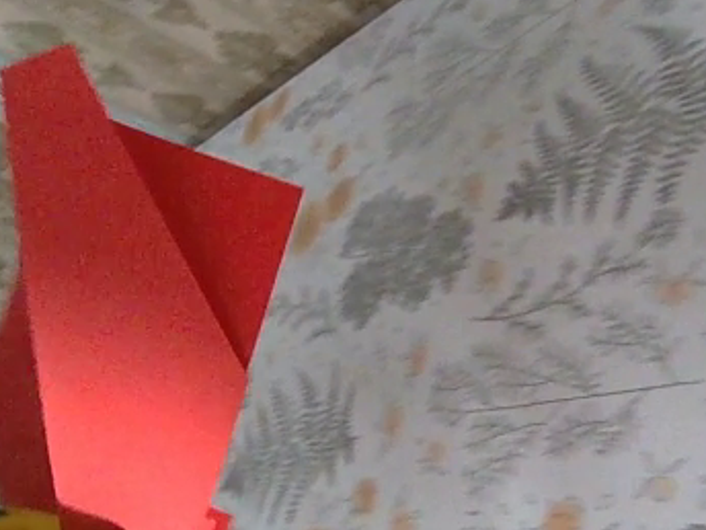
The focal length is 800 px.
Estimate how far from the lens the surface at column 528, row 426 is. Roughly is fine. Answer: About 34 cm.
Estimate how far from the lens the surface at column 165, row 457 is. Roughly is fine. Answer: About 22 cm.
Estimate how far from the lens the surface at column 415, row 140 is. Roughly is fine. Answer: About 50 cm.
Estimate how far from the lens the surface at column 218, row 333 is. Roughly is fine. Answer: About 21 cm.
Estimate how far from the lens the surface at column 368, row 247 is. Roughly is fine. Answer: About 50 cm.
